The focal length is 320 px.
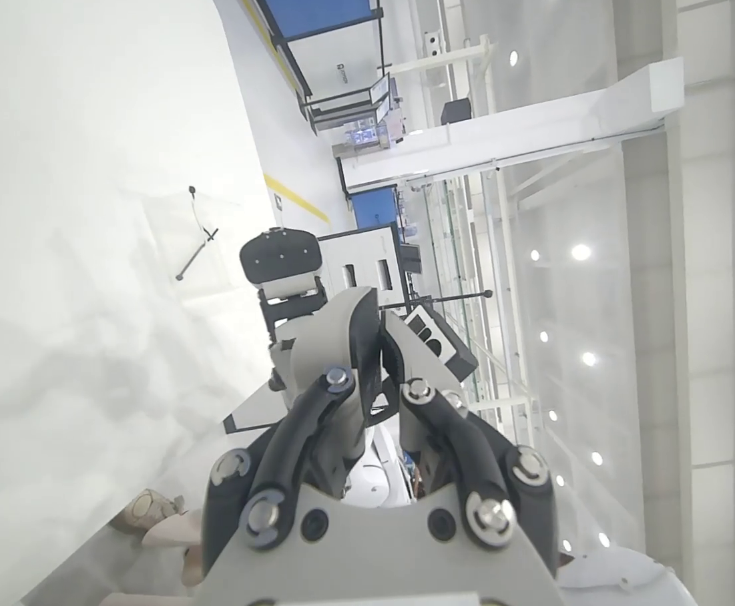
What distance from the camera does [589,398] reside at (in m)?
3.657

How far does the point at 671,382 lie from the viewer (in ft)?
9.082

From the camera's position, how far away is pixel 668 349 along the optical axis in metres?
2.766

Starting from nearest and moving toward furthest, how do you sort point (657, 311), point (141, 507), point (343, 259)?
1. point (141, 507)
2. point (343, 259)
3. point (657, 311)

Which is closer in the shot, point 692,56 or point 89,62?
point 89,62

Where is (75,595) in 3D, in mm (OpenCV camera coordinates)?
(-624, 621, 614)

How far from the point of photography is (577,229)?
346.1 centimetres

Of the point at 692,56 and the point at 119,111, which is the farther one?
the point at 692,56

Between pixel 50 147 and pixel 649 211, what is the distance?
12.973ft

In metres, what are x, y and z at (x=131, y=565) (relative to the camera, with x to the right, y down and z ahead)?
(-0.601, 0.666, 0.752)

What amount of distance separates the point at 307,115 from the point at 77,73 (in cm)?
346.0

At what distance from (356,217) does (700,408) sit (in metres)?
4.518

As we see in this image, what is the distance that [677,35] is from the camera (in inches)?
79.65

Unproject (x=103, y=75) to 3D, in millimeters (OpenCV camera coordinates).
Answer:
(-213, -184, 253)

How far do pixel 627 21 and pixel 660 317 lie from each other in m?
2.638

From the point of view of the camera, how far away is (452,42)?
432.5 centimetres

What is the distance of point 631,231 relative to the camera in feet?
9.647

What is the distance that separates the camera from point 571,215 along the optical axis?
3.523m

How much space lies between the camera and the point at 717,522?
2511 millimetres

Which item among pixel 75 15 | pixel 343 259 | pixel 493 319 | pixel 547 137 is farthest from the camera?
pixel 493 319

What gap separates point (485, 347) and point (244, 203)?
5.185m

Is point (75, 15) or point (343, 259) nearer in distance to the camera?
point (75, 15)

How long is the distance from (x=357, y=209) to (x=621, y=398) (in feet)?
13.865
